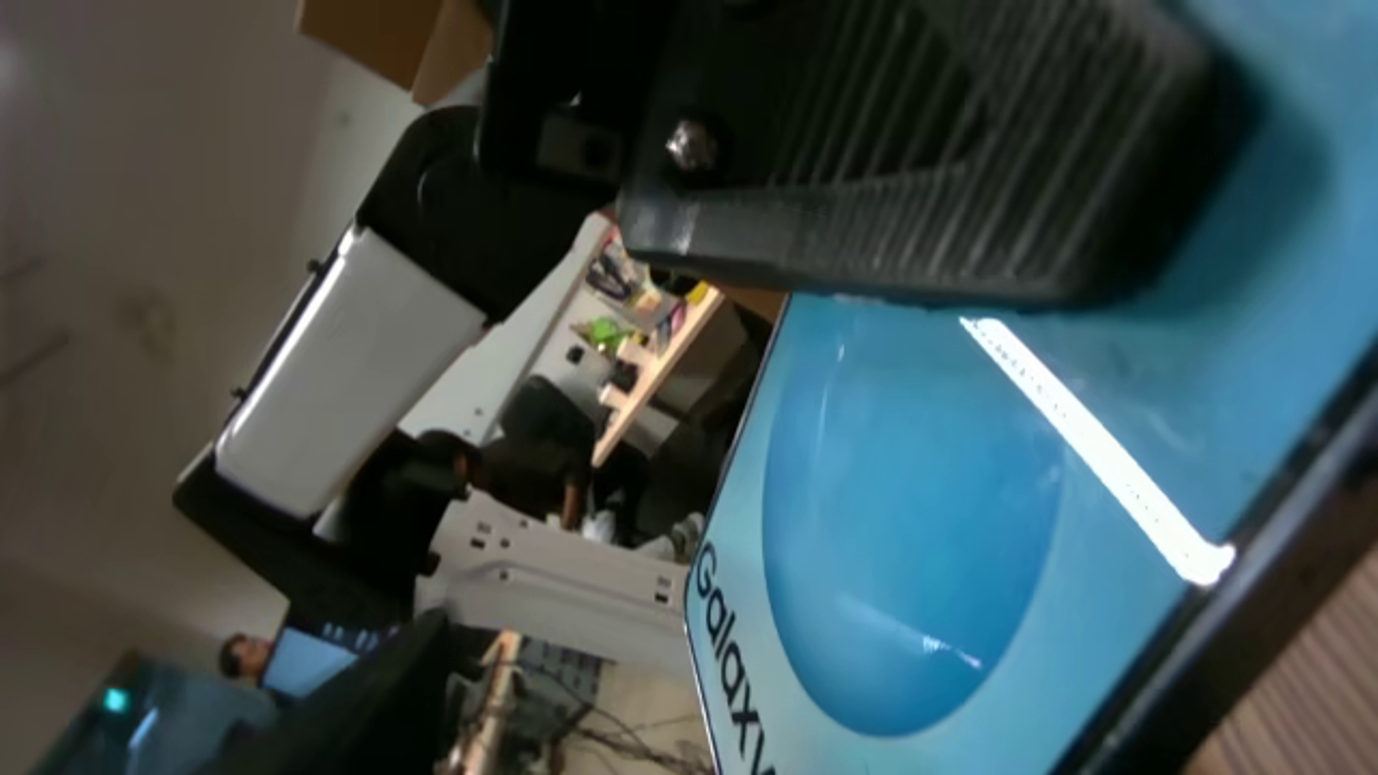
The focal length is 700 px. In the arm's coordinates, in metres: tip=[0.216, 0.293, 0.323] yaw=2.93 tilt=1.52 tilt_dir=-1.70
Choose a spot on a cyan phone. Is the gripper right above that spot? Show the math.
Cyan phone: at (926, 541)
Spot straight below the gripper: (718, 659)
Offset right in the image ~ 0.040 m
Offset up in the image ~ -0.017 m (measured parallel to the ground, though from here the point appears above the landing spot)
Image right, in the arm's axes = (cos(yaw), sin(yaw)) = (cos(2.93), sin(2.93)) = (-0.978, 0.210)
Image up, in the arm's axes = (-sin(yaw), cos(yaw)) = (-0.210, -0.978)
Move = offset right * image right + offset up * image up = 0.040 * (-0.978, 0.210) + (-0.017) * (-0.210, -0.978) = (-0.036, 0.025) m
Goal = tip + move = (0.216, 0.293) + (-0.036, 0.025) = (0.180, 0.318) m
Distance to move = sqrt((-0.036)**2 + 0.025**2) = 0.044 m
Lined up (within 0.02 m)? 0.044 >= 0.02, so no
